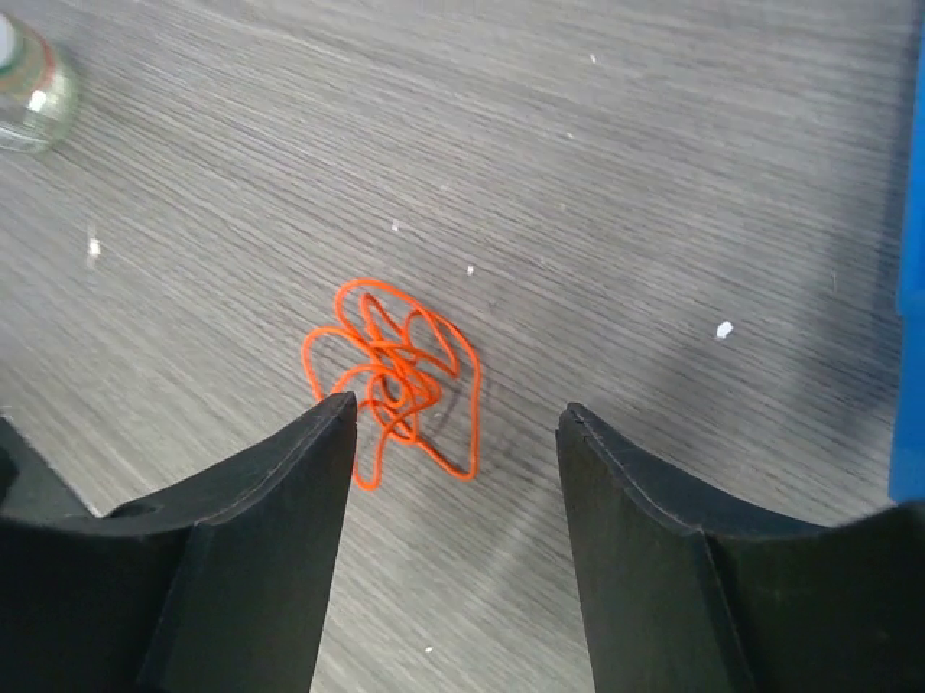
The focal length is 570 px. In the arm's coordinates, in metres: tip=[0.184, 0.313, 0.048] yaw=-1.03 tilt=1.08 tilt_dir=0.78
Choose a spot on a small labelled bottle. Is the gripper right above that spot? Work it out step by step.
Small labelled bottle: at (36, 78)
Spot straight below the gripper: (500, 417)
Offset right in the picture ~ -0.221 m
Offset up in the picture ~ 0.160 m
Picture right, in the arm's axes = (cos(yaw), sin(yaw)) = (cos(-1.03), sin(-1.03)) = (0.515, -0.857)
Picture up, in the arm's axes = (-sin(yaw), cos(yaw)) = (0.857, 0.515)
Move = offset right * picture right + offset up * picture up = -0.221 * (0.515, -0.857) + 0.160 * (0.857, 0.515) = (0.023, 0.272) m
Goal = tip + move = (0.184, 0.313) + (0.023, 0.272) = (0.207, 0.585) m
Length of the move = sqrt(0.023**2 + 0.272**2) = 0.273 m
Lined up (within 0.02 m)? 0.273 >= 0.02, so no
